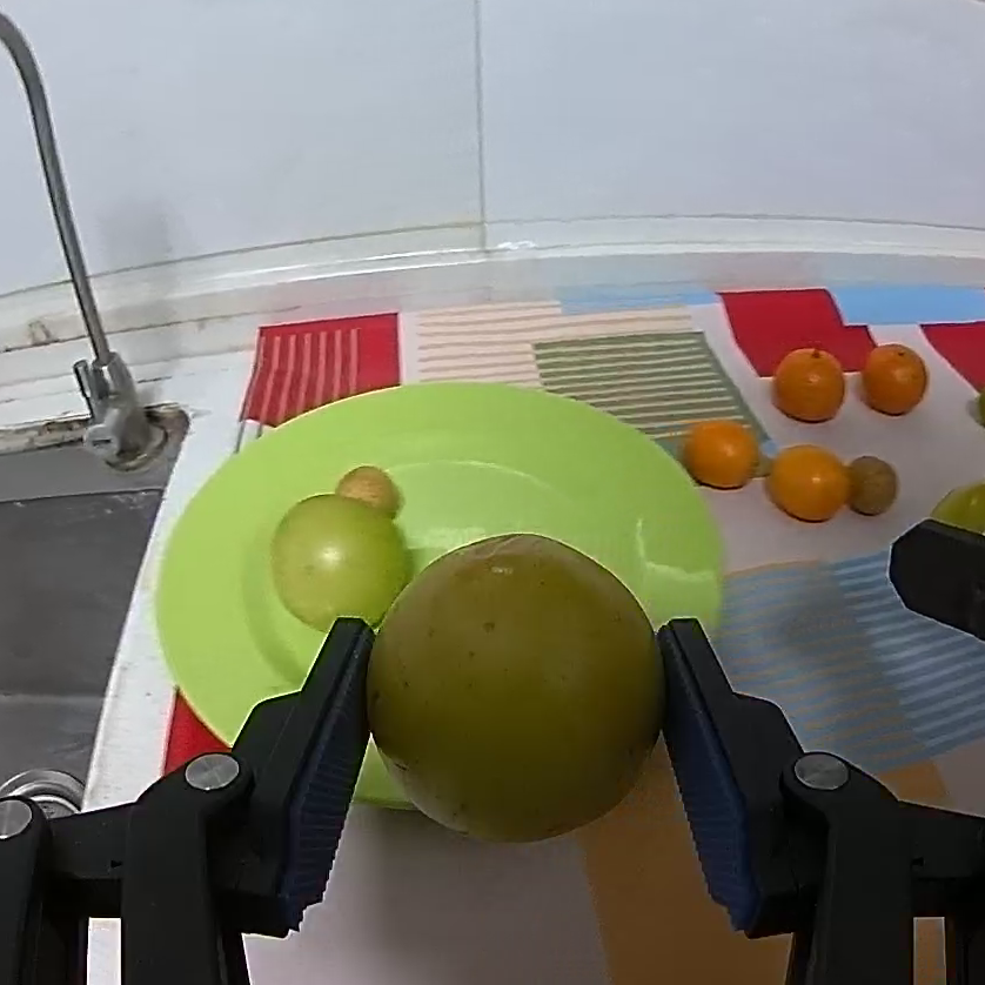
Tell me how wide the large green fruit @ x=513, y=678 is. I need it in mm.
=> 43
Find which of the large green fruit @ x=513, y=678 and the green plate lies farther from the camera.
=> green plate
